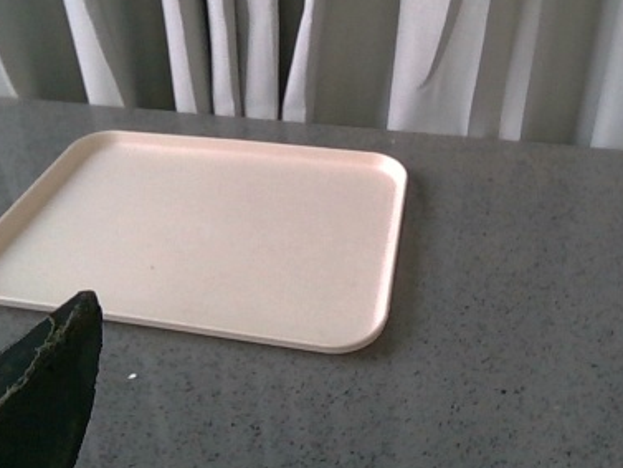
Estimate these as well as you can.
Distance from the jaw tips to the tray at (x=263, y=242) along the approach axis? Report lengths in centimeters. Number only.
32.8
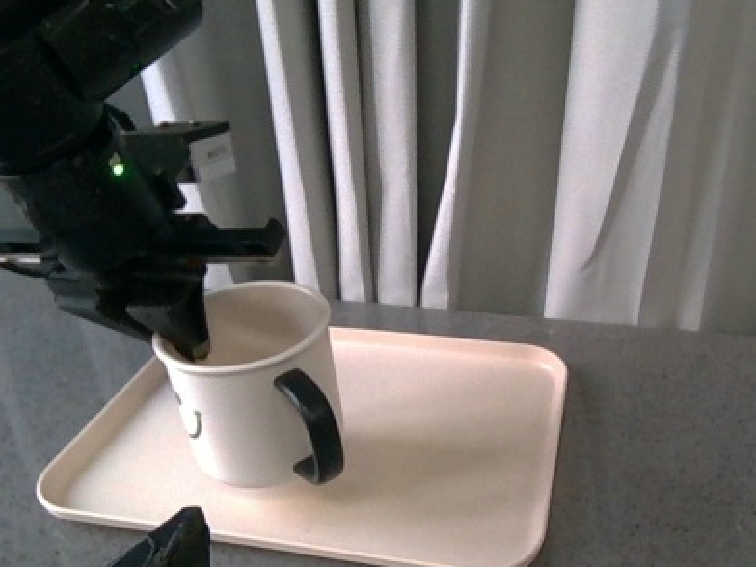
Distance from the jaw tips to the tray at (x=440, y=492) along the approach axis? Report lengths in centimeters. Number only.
28.5
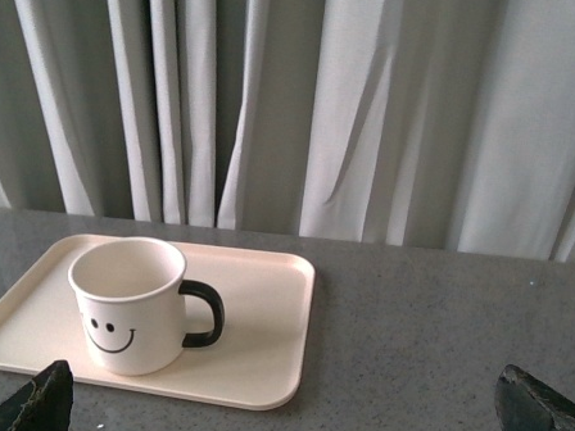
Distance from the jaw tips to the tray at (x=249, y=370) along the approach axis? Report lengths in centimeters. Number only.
26.1
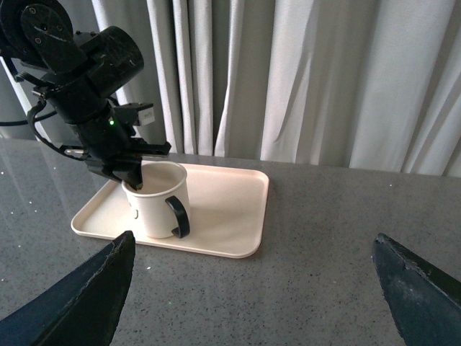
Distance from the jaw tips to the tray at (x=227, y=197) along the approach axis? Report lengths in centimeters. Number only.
36.0
